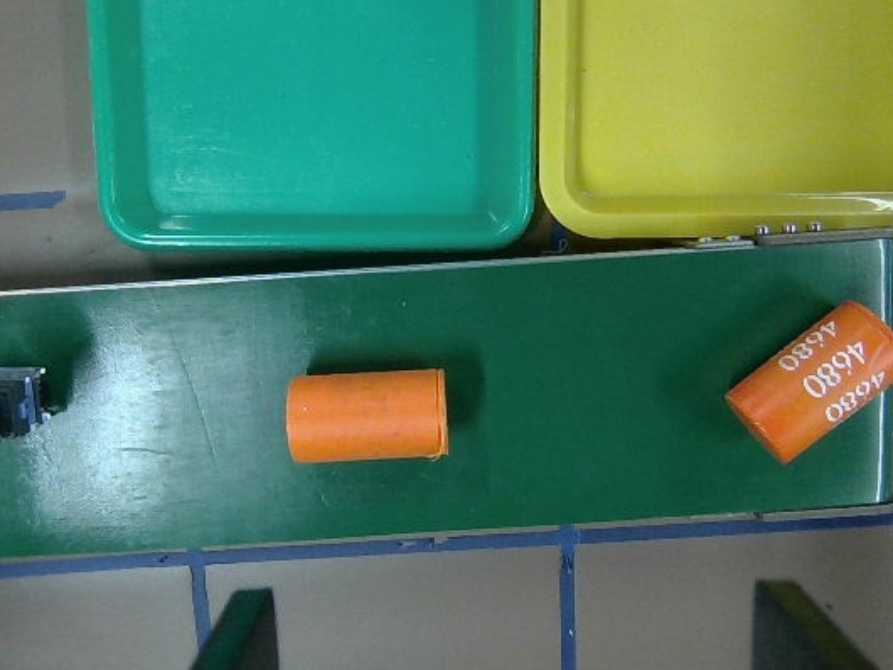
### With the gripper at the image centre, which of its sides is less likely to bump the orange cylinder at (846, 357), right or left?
left

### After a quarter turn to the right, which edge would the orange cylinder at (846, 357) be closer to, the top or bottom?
bottom

